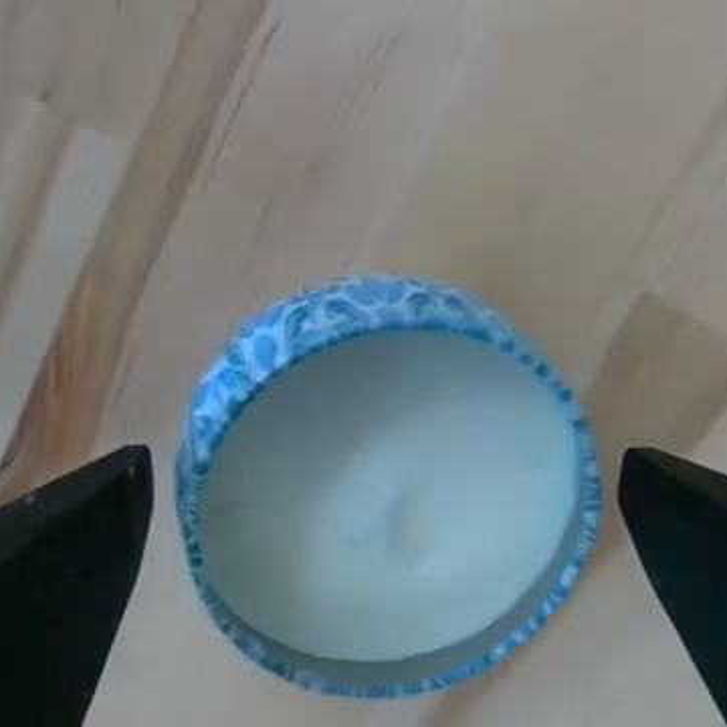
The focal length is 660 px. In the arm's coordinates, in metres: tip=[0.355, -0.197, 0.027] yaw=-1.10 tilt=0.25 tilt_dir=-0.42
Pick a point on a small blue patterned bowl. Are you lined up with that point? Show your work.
Small blue patterned bowl: pixel (386, 495)
Where the gripper would land: (386, 483)
Offset right in the picture ≈ -0.001 m
Offset up in the picture ≈ 0.000 m
Picture right, in the arm's axes = (cos(yaw), sin(yaw)) = (cos(-1.10), sin(-1.10)) = (0.454, -0.891)
Picture up, in the arm's axes = (-sin(yaw), cos(yaw)) = (0.891, 0.454)
Move = offset right * picture right + offset up * picture up = -0.001 * (0.454, -0.891) + 0.000 * (0.891, 0.454) = (0.000, 0.001) m
Target = tip + move = (0.355, -0.197) + (0.000, 0.001) = (0.355, -0.196) m
Length of the move = sqrt(0.000^2 + 0.001^2) = 0.001 m
Lined up (within 0.02 m)? 0.001 < 0.02, so yes
